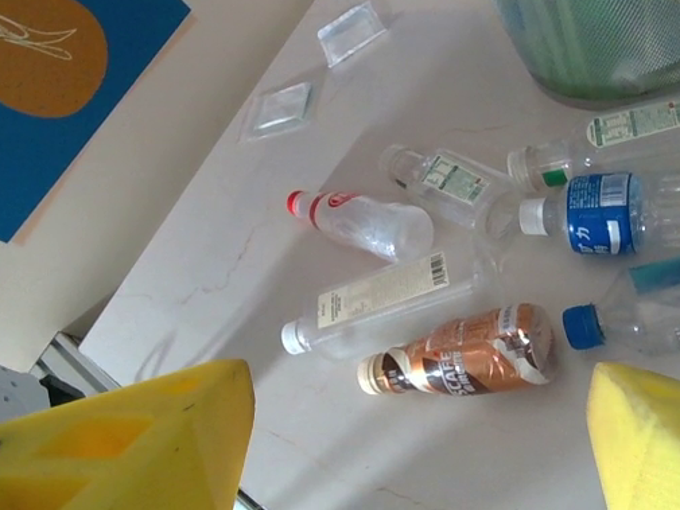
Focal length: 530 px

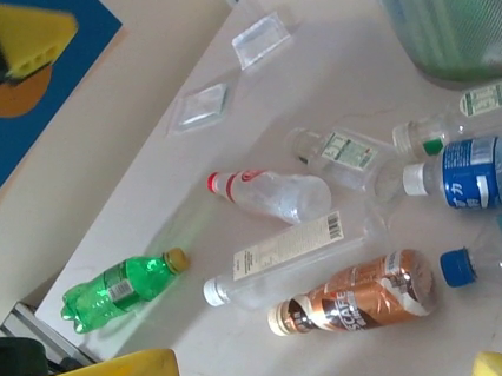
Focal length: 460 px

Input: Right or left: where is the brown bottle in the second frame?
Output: right
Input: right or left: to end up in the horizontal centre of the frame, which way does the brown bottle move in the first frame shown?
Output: left
